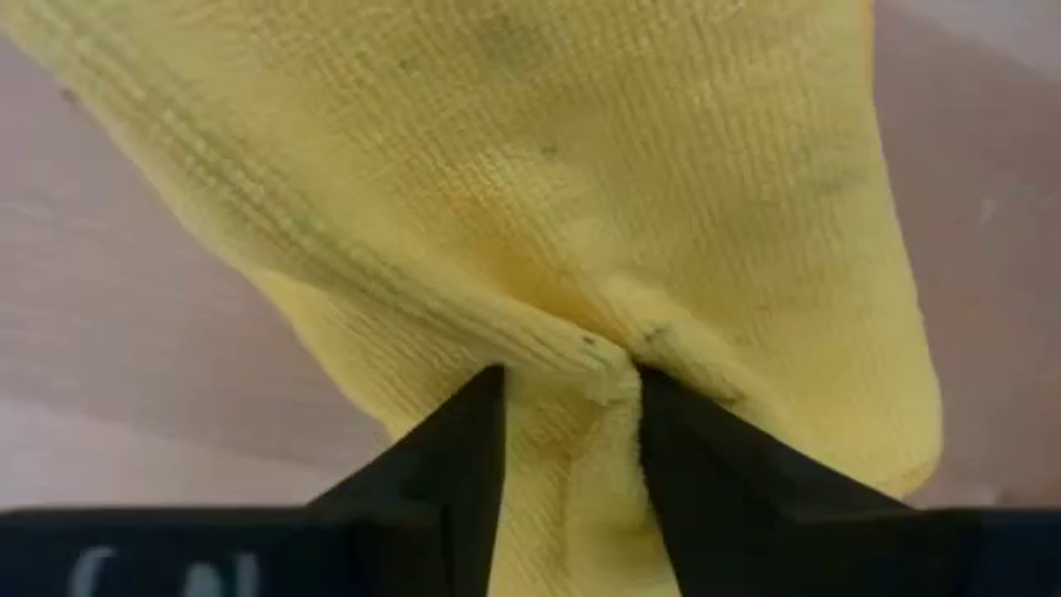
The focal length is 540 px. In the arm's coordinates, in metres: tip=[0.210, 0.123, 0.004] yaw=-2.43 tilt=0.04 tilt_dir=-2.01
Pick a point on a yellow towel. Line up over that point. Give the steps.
Yellow towel: pixel (614, 359)
Spot straight below the gripper: (585, 392)
Gap right in the image ≈ 0.003 m
Gap up in the image ≈ 0.012 m
Image right, in the arm's axes = (cos(yaw), sin(yaw)) = (cos(-2.43), sin(-2.43)) = (-0.757, -0.653)
Image up, in the arm's axes = (-sin(yaw), cos(yaw)) = (0.653, -0.757)
Move = gap right * image right + gap up * image up = 0.003 * (-0.757, -0.653) + 0.012 * (0.653, -0.757) = (0.006, -0.011) m
Goal = tip + move = (0.210, 0.123) + (0.006, -0.011) = (0.216, 0.112) m
Distance to move = sqrt(0.006^2 + (-0.011)^2) = 0.013 m
Lined up before moving (within 0.02 m)? 0.013 < 0.02, so yes
